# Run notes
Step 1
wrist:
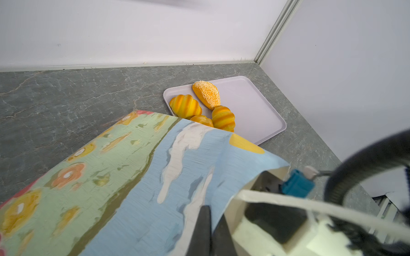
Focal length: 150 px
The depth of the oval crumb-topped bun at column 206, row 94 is 0.468 metres.
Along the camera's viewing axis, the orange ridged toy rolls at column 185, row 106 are 0.415 metres out.
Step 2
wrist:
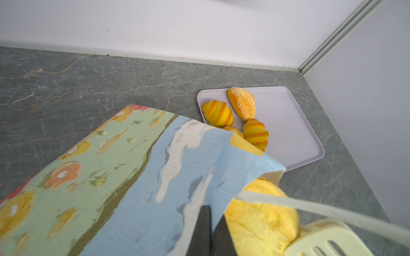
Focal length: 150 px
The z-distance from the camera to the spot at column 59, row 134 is 0.309 metres.
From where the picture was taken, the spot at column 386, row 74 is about 0.482 metres away.
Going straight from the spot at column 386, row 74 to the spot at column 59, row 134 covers 0.907 metres.
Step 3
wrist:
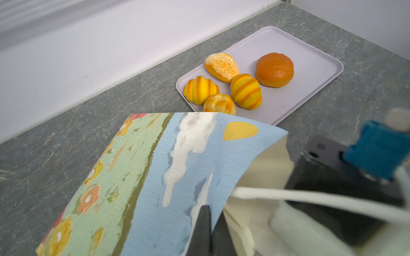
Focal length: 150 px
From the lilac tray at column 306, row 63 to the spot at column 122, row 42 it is 0.527 metres.
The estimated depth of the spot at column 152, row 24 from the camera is 0.463 metres.
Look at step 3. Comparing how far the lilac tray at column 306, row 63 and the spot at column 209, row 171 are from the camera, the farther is the lilac tray at column 306, row 63.
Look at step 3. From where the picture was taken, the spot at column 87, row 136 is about 0.412 metres away.
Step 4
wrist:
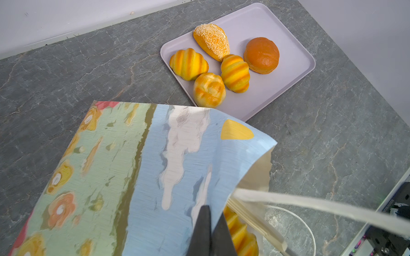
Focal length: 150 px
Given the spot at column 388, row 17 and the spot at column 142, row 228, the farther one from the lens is the spot at column 388, row 17.
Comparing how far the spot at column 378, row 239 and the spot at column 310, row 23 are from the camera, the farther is the spot at column 310, row 23.
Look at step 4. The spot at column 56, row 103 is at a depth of 0.330 metres.
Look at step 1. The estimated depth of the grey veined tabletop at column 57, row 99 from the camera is 0.366 metres.
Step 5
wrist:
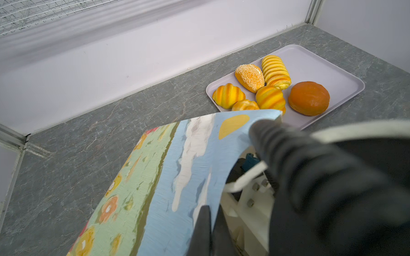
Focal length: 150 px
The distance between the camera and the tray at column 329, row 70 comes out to 0.470 metres.
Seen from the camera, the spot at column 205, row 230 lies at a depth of 0.073 metres.
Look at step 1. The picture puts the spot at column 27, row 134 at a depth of 0.311 metres.
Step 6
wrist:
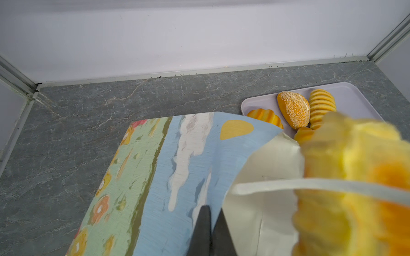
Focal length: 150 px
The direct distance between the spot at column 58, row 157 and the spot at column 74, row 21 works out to 0.300 metres.
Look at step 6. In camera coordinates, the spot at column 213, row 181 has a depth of 0.098 metres.
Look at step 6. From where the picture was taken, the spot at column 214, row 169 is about 0.105 metres away.
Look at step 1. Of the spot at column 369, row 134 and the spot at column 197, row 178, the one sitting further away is the spot at column 369, row 134.
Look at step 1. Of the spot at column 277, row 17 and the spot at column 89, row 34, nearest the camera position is the spot at column 89, row 34.
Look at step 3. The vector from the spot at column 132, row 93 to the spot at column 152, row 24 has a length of 0.205 metres.
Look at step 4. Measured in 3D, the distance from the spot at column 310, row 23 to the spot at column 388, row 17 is 0.184 metres.
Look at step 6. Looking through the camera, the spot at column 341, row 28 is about 0.477 metres away.
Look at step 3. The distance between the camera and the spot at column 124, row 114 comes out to 0.431 metres.
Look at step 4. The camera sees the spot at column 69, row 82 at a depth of 0.346 metres.
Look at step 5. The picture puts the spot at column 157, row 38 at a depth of 0.494 metres.
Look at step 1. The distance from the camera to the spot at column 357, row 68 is 0.508 metres.
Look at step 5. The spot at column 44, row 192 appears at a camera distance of 0.393 metres.
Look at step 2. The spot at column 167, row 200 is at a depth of 0.142 metres.
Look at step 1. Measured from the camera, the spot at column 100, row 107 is 0.388 metres away.
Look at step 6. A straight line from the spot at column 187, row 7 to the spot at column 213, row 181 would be 0.415 metres long.
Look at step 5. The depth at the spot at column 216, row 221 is 0.075 metres.
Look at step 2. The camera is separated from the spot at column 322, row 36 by 0.598 metres.
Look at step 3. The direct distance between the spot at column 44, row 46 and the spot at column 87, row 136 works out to 0.225 metres.
